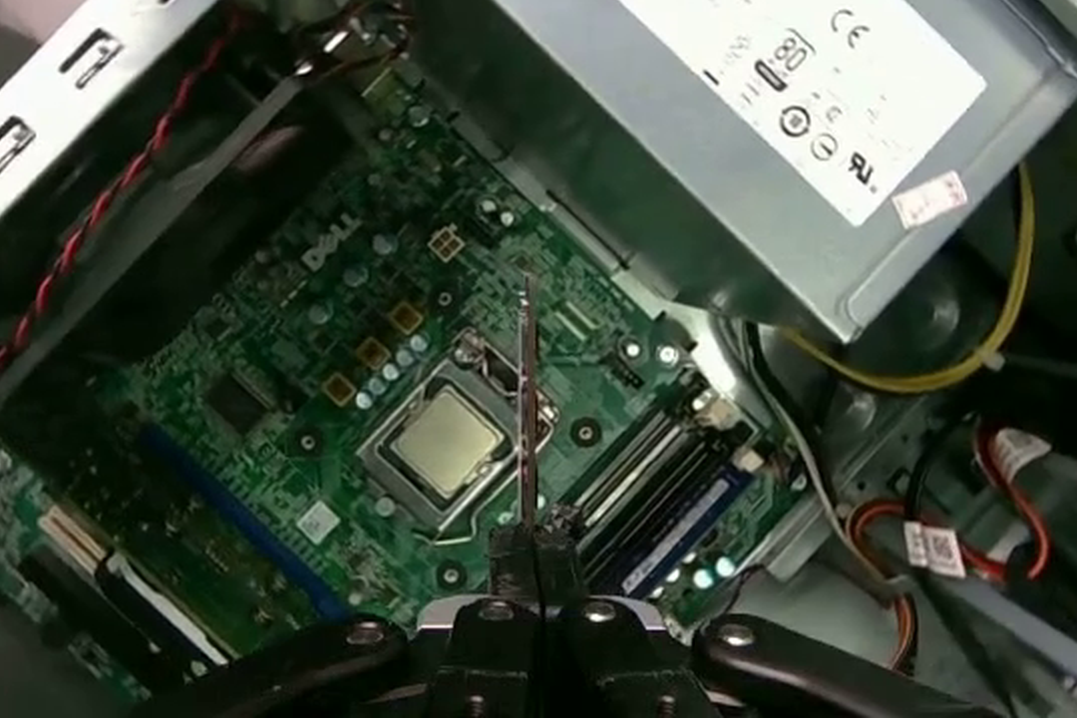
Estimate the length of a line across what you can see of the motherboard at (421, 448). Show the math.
Actual span ≈ 19.4 cm
Edges: (178, 670), (611, 277)
Span in pixels = √((611 - 178)² + (670 - 277)²) = 585 px
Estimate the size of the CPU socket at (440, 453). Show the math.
Actual span ≈ 5.8 cm
Edges: (395, 499), (504, 390)
Span in pixels = √((504 - 395)² + (499 - 390)²) = 154 px
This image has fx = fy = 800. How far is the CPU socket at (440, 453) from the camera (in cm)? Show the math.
Distance = focal length · actual span / span in pixels = 800 · 5.8 / 154 = 30.1 cm
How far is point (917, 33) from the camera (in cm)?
16.7
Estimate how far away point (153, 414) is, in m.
0.299
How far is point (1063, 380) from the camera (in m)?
0.274
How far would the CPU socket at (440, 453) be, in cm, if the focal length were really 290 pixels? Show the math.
Distance = focal length · actual span / span in pixels = 290 · 5.8 / 154 = 10.9 cm
